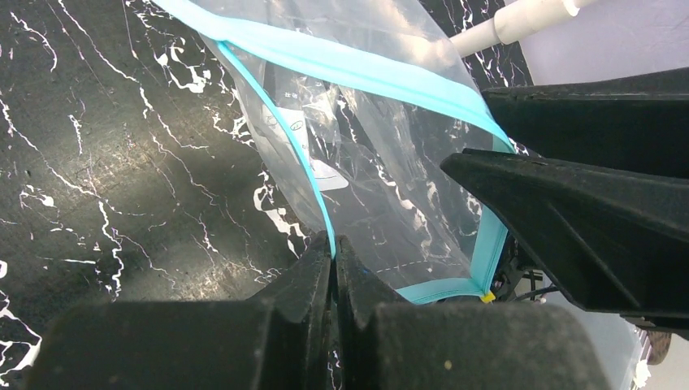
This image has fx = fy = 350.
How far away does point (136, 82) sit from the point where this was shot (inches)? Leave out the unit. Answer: 10
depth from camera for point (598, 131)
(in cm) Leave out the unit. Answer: 13
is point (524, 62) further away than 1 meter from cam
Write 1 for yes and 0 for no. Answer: 0
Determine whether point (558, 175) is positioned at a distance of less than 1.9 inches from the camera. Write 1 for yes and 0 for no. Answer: 0
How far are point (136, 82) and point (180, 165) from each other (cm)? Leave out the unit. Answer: 7
